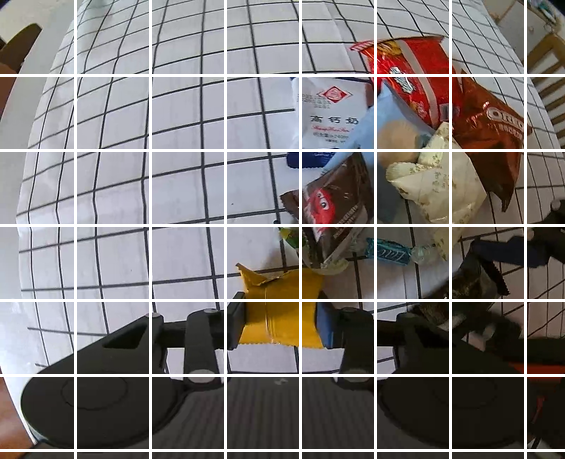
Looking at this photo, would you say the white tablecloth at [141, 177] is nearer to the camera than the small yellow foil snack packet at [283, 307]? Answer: No
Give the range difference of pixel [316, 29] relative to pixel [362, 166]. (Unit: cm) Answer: 5.8 cm
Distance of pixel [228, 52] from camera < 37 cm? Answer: Yes
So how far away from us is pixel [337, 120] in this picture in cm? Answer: 16.5 cm
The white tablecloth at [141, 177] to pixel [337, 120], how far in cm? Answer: 14.7 cm
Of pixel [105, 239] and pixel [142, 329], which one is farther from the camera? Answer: Pixel [105, 239]
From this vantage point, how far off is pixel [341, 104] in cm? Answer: 16.5 cm
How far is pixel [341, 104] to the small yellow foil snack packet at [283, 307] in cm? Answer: 13.9 cm
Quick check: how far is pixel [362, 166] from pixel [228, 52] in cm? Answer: 16.2 cm
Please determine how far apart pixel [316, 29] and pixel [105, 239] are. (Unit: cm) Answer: 26.1 cm
